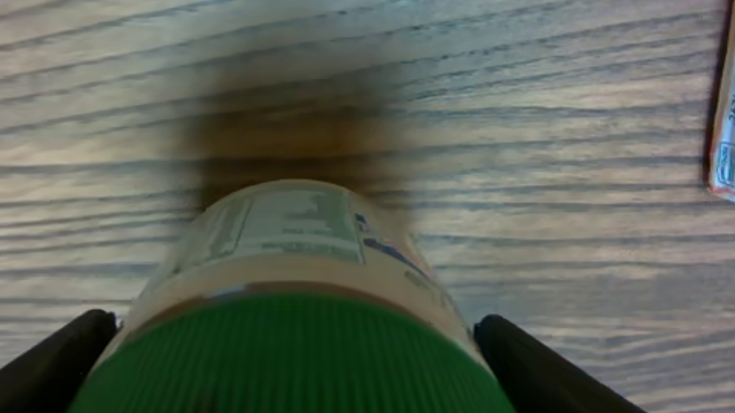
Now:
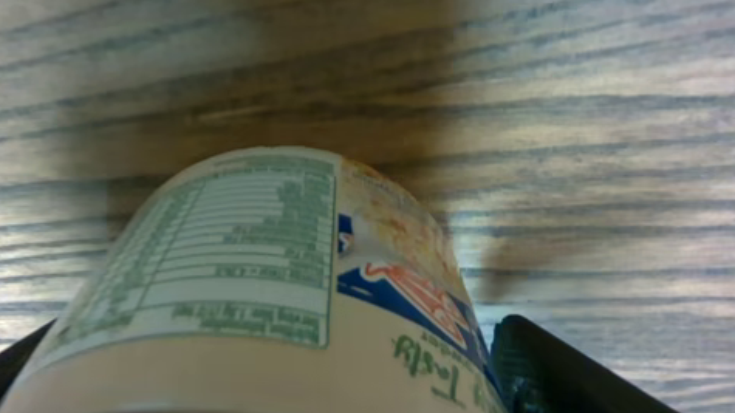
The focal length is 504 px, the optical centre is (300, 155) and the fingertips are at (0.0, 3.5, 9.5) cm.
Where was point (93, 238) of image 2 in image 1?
[174, 208]
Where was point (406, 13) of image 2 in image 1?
[407, 49]
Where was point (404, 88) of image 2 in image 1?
[406, 98]
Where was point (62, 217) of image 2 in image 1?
[153, 190]
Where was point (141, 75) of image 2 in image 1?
[230, 85]
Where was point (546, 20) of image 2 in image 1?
[494, 57]
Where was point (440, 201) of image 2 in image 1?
[431, 181]
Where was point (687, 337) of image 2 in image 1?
[616, 298]
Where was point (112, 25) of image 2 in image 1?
[215, 51]
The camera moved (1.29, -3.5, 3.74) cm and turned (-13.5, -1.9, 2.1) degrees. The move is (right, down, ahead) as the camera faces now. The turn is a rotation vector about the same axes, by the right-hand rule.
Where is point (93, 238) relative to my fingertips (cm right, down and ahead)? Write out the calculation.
Same point in image 1: (174, 208)
Lens distortion: small
Corrected for the turn = (174, 208) rotated by (13.5, 1.9, -2.1) degrees = (191, 93)
Shift in y = 93 - 238 = -145 px
Pixels from centre = 93 - 155 = -62 px
Depth = (focal length * move down - pixels from centre * move ahead) / shift = (504 * (-3.5) - (-62) * 3.74) / (-145) = (-1764 - (-231.88)) / (-145) = -1532.12 / (-145) = 10.6 cm
Right of the camera = (x - centre x) * depth / focal length = (93 - 300) * 10.6 / 504 = -4.4 cm
Down from the camera = (y - centre y) * depth / focal length = (238 - 155) * 10.6 / 504 = 1.7 cm
From the fingertips = (right, down, depth) - fingertips = (-4.4, 1.7, 10.6) - (0.0, 3.5, 9.5) = (-4.4, -1.8, 1.1) cm
Is that point where the fingertips would close? no
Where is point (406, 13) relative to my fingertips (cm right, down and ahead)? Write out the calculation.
Same point in image 1: (407, 49)
Lens distortion: small
Corrected for the turn = (407, 49) rotated by (13.5, 1.9, -2.1) degrees = (428, -90)
Shift in y = -90 - 13 = -103 px
Pixels from centre = -90 - 155 = -245 px
Depth = (focal length * move down - pixels from centre * move ahead) / shift = (504 * (-3.5) - (-245) * 3.74) / (-103) = (-1764 - (-916.3)) / (-103) = -847.7 / (-103) = 8.2 cm
Right of the camera = (x - centre x) * depth / focal length = (406 - 300) * 8.2 / 504 = 1.7 cm
Down from the camera = (y - centre y) * depth / focal length = (13 - 155) * 8.2 / 504 = -2.3 cm
From the fingertips = (right, down, depth) - fingertips = (1.7, -2.3, 8.2) - (0.0, 3.5, 9.5) = (1.7, -5.8, -1.3) cm
Is that point where the fingertips would close? no
